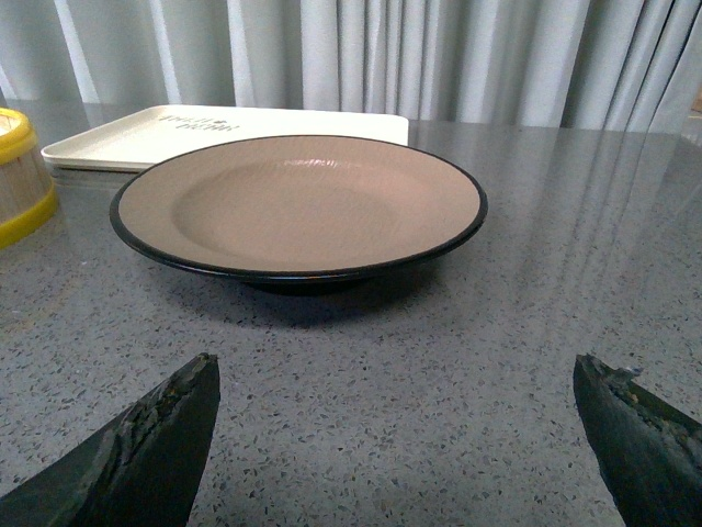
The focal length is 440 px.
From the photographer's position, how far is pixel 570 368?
0.675 ft

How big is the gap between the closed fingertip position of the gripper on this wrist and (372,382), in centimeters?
9.9

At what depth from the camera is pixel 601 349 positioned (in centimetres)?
21.8

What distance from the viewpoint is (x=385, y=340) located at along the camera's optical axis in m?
0.221

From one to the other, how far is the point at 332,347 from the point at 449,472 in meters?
0.081

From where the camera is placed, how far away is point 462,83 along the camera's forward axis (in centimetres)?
66.6

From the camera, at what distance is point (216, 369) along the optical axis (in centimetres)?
9.9

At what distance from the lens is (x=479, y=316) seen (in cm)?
24.0

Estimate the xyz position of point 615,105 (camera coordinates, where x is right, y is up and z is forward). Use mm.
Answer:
(385, 238, 631)

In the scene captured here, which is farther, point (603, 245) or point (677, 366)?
point (603, 245)

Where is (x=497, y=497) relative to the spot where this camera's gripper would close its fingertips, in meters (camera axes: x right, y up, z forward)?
(0.042, -0.056, 0.049)

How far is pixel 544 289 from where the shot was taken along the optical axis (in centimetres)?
26.6

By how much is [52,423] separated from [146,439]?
0.140m

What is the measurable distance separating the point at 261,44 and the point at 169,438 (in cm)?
68.7

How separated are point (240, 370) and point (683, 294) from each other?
0.864 ft

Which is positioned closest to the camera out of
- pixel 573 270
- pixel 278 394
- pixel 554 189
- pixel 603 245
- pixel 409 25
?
pixel 278 394

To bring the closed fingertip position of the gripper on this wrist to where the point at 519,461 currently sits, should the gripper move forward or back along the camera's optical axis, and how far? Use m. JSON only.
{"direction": "forward", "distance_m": 0.061}

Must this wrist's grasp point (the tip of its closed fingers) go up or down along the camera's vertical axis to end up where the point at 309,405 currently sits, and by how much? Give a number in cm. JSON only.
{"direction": "down", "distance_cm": 3.5}

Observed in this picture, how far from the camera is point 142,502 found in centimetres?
7.0

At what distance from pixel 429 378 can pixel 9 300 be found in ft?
0.782

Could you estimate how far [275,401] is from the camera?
18.5 centimetres

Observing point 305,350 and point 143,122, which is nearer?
point 305,350

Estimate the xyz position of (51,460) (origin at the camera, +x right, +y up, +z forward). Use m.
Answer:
(-0.111, -0.071, 0.160)

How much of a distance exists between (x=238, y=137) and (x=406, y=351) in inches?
17.37

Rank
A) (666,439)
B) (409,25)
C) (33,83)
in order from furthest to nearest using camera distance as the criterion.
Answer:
1. (33,83)
2. (409,25)
3. (666,439)

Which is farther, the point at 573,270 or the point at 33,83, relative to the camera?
the point at 33,83

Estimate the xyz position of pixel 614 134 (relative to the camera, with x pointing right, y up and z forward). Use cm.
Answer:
(37.9, 19.3, 62.3)
